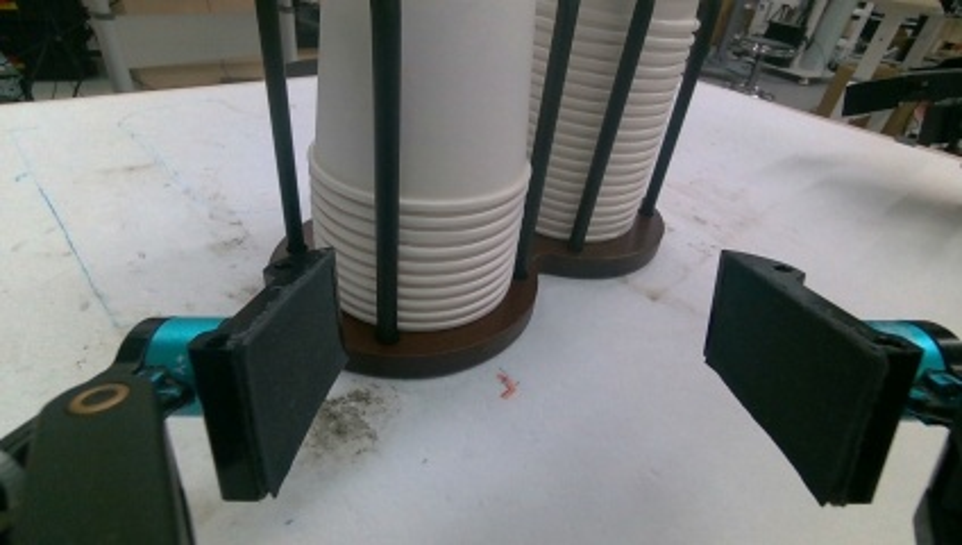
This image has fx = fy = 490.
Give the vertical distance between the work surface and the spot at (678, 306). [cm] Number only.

0.0

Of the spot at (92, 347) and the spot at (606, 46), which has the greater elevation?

spot at (606, 46)

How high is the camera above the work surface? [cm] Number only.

12.7

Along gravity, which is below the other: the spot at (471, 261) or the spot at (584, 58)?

spot at (471, 261)

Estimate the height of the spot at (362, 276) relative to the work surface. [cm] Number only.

3.1

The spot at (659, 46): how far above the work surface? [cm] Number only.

10.0

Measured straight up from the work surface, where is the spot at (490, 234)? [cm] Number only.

4.6

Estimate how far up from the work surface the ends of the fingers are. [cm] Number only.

5.8

